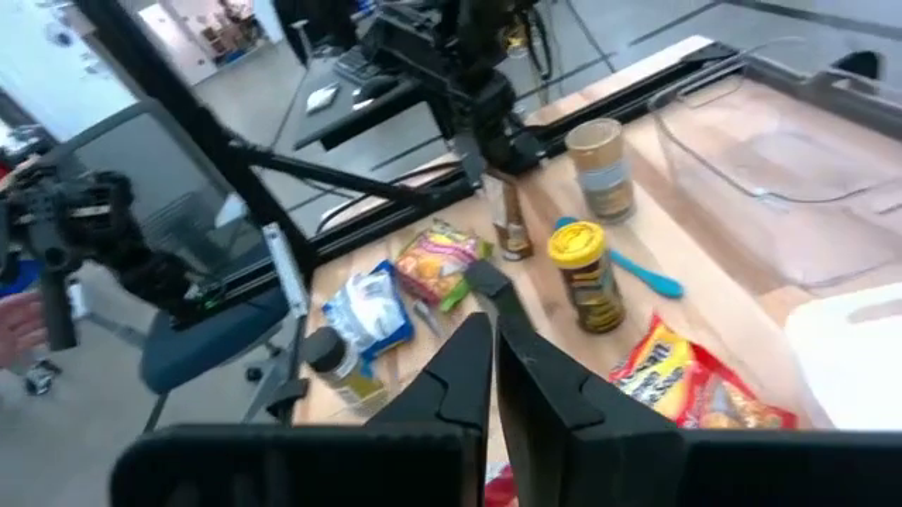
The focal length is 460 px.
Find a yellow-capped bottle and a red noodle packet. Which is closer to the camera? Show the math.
Yellow-capped bottle: pixel (585, 273), depth ≈ 40.0 cm
Red noodle packet: pixel (691, 380), depth ≈ 32.6 cm
Comparison: 32.6 < 40.0
Answer: red noodle packet
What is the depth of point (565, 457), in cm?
5.9
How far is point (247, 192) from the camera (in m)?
0.674
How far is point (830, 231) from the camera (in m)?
0.426
